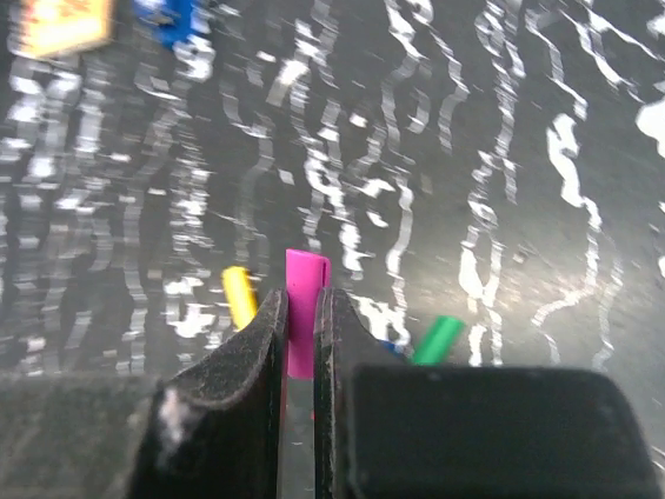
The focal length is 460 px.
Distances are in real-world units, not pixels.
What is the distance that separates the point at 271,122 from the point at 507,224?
0.170 meters

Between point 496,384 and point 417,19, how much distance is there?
316 mm

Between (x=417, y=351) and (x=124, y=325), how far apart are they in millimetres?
204

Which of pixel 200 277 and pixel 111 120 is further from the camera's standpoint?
pixel 111 120

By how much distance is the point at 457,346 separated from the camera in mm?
255

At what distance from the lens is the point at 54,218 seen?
363 mm

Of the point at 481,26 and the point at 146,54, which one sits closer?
the point at 481,26

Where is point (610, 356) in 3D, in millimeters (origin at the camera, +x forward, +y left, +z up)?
(232, -141, -54)

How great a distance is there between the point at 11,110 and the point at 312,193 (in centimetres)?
30.3

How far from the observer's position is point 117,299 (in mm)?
330

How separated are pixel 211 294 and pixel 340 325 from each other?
0.219 meters

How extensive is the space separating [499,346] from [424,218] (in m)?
0.083

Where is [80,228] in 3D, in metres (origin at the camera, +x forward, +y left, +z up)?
(0.353, 0.193, 0.016)

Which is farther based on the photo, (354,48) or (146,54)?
(146,54)

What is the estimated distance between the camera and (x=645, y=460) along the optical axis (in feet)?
0.103

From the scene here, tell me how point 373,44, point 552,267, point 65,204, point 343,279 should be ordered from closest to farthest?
1. point 552,267
2. point 343,279
3. point 373,44
4. point 65,204

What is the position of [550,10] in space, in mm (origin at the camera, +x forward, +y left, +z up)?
(276, -132, 145)

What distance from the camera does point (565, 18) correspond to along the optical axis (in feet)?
0.893

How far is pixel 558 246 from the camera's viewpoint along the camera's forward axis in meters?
0.250

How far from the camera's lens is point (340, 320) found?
110mm

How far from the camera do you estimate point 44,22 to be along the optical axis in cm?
39.7

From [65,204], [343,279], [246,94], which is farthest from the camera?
[65,204]

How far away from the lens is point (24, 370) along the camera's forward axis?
0.343 metres
